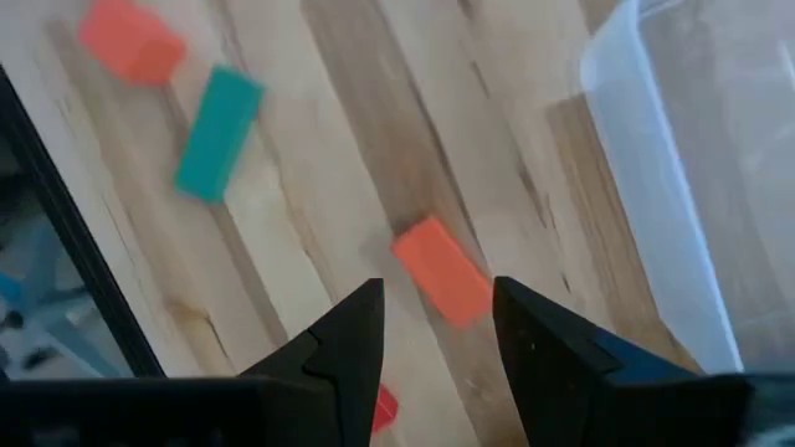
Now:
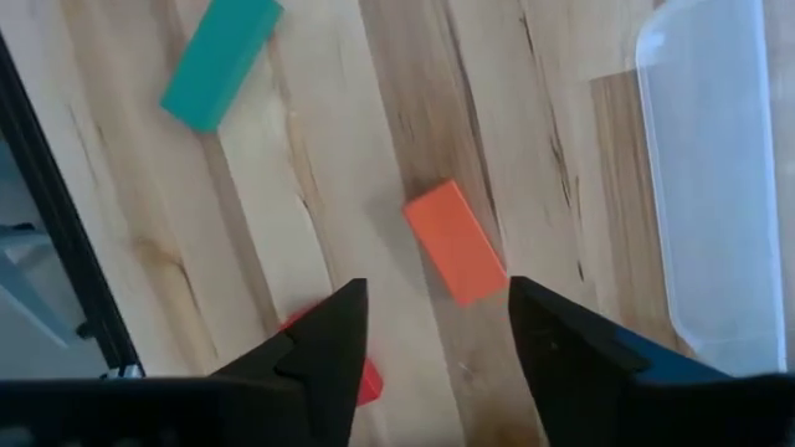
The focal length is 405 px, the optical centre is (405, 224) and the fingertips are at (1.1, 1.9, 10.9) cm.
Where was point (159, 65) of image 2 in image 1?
[170, 151]
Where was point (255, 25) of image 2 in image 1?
[242, 107]
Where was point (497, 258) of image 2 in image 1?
[483, 280]
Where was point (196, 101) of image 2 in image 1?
[203, 176]
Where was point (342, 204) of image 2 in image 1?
[339, 250]
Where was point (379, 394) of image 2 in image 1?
[394, 416]
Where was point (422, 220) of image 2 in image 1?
[411, 254]
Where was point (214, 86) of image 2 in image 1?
[215, 163]
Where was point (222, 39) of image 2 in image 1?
[218, 123]
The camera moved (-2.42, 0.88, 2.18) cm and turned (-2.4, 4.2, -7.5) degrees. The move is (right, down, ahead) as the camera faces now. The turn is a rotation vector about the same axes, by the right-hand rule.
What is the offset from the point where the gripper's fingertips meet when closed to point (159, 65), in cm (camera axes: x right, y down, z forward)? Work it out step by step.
Same point in image 1: (170, 151)
Lens distortion: small
Without the rotation = (170, 151) rotated by (2.4, -4.2, 7.5) degrees = (139, 96)
Disparity in y = 96 - 65 = 31 px
Pixels from centre = 96 - 224 = -128 px
Depth = (focal length × move down - pixels from centre × move ahead) / disparity = (405 × 0.88 - (-128) × 2.18) / 31 = (356.4 - (-279.04)) / 31 = 635.44 / 31 = 20.5 cm
Right of the camera ≈ -12.6 cm
Down from the camera ≈ -8.2 cm
From the fingertips = (right, down, depth) - fingertips = (-12.6, -8.2, 20.5) - (1.1, 1.9, 10.9) = (-13.7, -10.1, 9.6) cm
Would the fingertips close on that exact spot? no
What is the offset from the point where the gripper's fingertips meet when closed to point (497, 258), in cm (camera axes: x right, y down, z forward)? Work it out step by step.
Same point in image 1: (483, 280)
Lens distortion: small
Without the rotation = (483, 280) rotated by (2.4, -4.2, 7.5) degrees = (446, 270)
Disparity in x = 446 - 497 = -51 px
Pixels from centre = 446 - 405 = 41 px
Depth = (focal length × move right - pixels from centre × move ahead) / disparity = (405 × (-2.42) - 41 × 2.18) / (-51) = (-980.1 - 89.38) / (-51) = -1069.48 / (-51) = 21.0 cm
Right of the camera = (x - centre x) × depth / focal length = (497 - 405) × 21.0 / 405 = 4.8 cm
Down from the camera = (y - centre y) × depth / focal length = (258 - 224) × 21.0 / 405 = 1.8 cm
From the fingertips = (right, down, depth) - fingertips = (4.8, 1.8, 21.0) - (1.1, 1.9, 10.9) = (3.7, -0.1, 10.1) cm
Would the fingertips close on that exact spot? no
